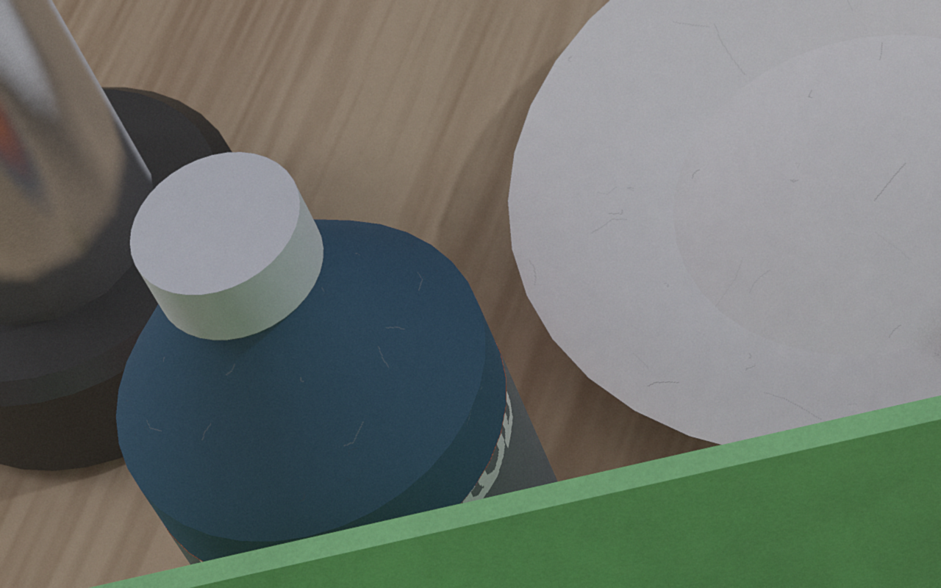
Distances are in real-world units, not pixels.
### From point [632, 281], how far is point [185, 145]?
The distance is about 11.1 cm.

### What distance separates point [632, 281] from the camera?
About 59.1 cm.

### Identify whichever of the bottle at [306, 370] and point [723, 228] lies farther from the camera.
Point [723, 228] is farther.

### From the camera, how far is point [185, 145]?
Its depth is about 61.7 cm.

